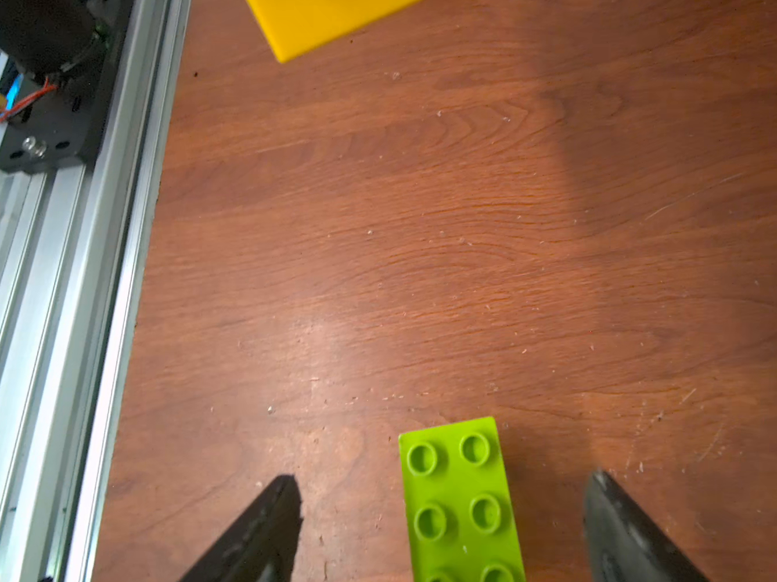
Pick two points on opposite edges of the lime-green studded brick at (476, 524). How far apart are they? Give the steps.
Real size ≈ 3.1 cm
Opposite edges: (408, 534), (514, 520)
Apparent size = √((514 - 408)² + (534 - 520)²) = 107 px
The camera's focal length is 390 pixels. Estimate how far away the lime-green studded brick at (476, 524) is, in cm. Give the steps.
Distance from the camera = focal length × real size / apparent size = 390 × 3.1 / 107 = 11.3 cm
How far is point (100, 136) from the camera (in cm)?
28.6
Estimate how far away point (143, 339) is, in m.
0.224
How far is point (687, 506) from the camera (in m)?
0.161
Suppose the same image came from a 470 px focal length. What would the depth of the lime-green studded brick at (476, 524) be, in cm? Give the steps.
Distance from the camera = focal length × real size / apparent size = 470 × 3.1 / 107 = 13.6 cm
